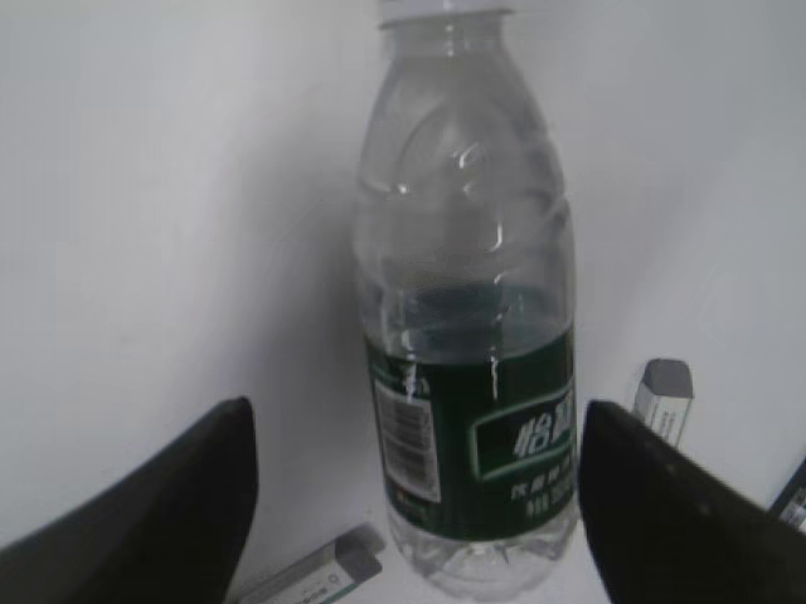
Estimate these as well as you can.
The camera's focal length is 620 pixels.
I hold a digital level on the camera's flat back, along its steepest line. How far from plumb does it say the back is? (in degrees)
66
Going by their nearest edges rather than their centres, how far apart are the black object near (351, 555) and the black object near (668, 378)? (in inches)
4.7
